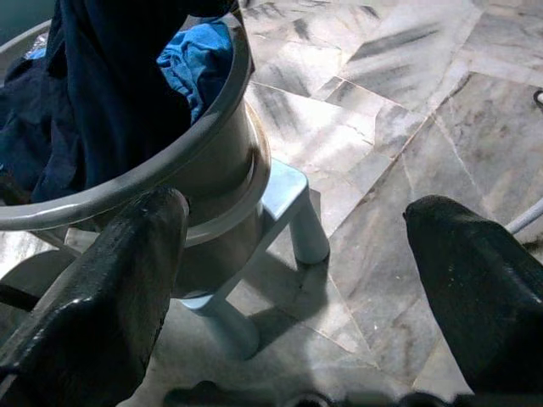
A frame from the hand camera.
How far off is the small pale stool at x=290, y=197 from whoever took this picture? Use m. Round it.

Roughly 0.59 m

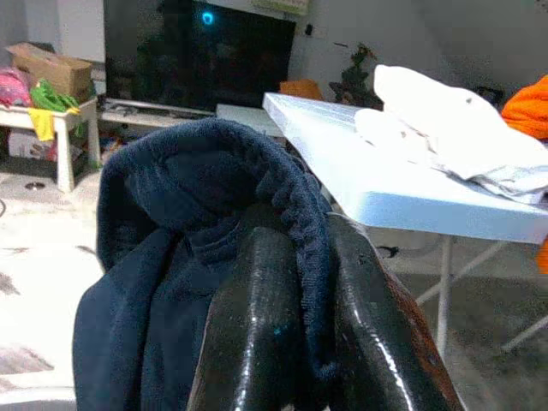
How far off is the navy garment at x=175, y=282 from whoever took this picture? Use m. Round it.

Roughly 0.13 m

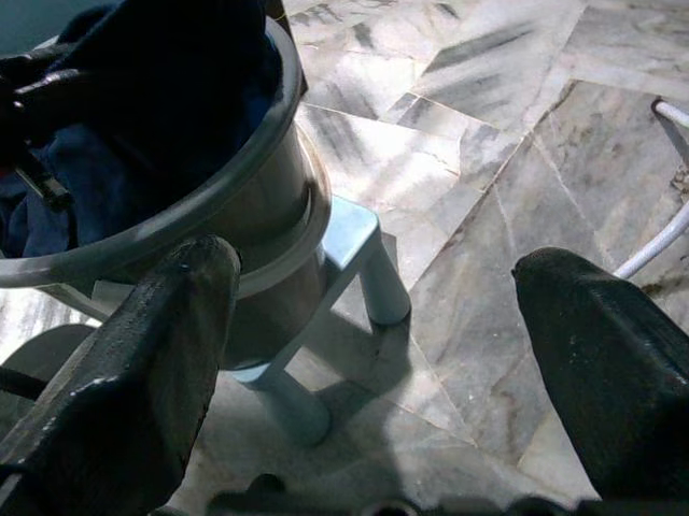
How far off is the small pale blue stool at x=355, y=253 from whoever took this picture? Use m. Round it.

Roughly 0.60 m

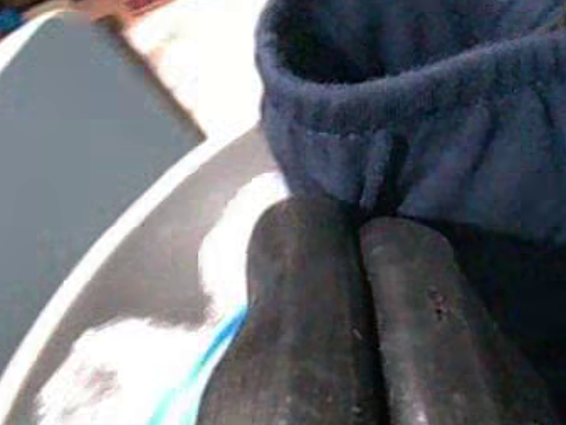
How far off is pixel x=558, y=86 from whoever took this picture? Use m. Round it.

Roughly 0.08 m

